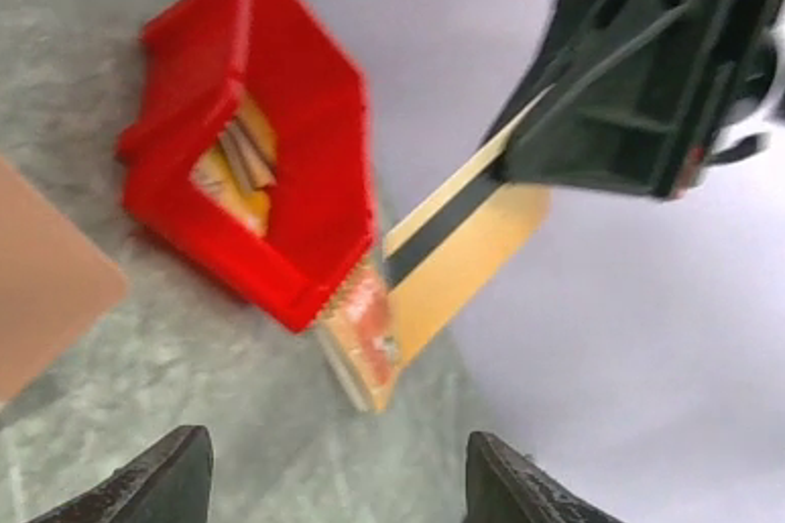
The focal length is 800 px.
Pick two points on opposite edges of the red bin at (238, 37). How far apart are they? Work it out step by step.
True span ≈ 17.5 cm
Edge pixels: (147, 27), (364, 254)
Span in the image = √((364 - 147)² + (254 - 27)²) = 314 px
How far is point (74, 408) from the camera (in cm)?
31.8
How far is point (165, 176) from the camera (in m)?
0.353
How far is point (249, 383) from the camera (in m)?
0.423
